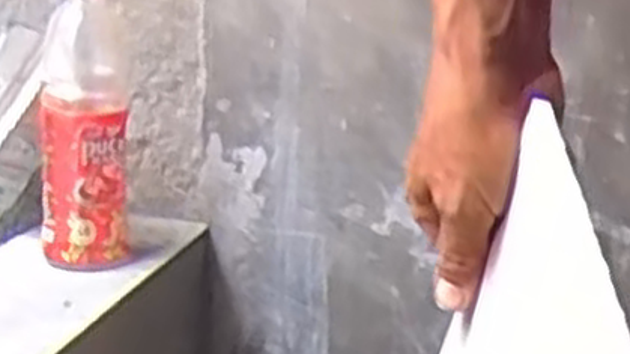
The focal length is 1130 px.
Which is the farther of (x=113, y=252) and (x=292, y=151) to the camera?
(x=292, y=151)

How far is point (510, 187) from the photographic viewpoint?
0.508m

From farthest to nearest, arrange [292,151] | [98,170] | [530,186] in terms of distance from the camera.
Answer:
1. [292,151]
2. [98,170]
3. [530,186]

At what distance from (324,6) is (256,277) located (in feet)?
0.677

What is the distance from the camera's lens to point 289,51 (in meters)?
0.773

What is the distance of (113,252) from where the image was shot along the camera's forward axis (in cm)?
71.1

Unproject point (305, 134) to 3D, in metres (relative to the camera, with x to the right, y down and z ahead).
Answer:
(-0.006, -0.029, 0.783)

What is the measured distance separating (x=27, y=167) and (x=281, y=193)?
0.582 feet

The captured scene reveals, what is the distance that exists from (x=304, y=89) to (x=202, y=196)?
0.367ft

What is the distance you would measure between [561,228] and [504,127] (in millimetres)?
52

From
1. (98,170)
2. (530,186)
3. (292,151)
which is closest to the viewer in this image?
(530,186)

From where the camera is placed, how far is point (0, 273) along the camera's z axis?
71.2cm

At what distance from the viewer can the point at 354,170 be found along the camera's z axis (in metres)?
0.783

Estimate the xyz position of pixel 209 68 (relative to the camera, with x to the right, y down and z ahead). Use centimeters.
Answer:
(-7.4, -7.6, 79.0)

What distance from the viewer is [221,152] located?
80.4cm

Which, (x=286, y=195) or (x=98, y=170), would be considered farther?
(x=286, y=195)

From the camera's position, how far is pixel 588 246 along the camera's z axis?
1.676ft

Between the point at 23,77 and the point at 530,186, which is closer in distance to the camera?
the point at 530,186

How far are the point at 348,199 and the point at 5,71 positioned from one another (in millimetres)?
256

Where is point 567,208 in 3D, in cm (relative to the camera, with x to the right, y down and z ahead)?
(11.3, 1.4, 50.6)

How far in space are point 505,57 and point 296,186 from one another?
317mm

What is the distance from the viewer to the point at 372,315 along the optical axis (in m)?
0.836

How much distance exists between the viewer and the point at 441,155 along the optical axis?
50.7cm
